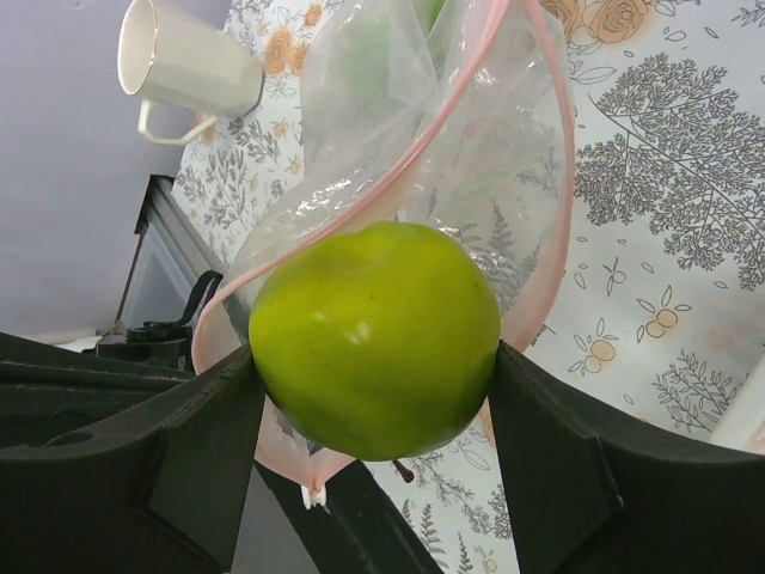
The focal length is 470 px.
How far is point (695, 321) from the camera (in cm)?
23.1
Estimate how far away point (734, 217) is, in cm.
22.1
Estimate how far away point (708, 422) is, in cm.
22.7
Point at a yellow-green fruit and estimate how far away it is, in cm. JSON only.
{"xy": [375, 325], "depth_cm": 11.0}
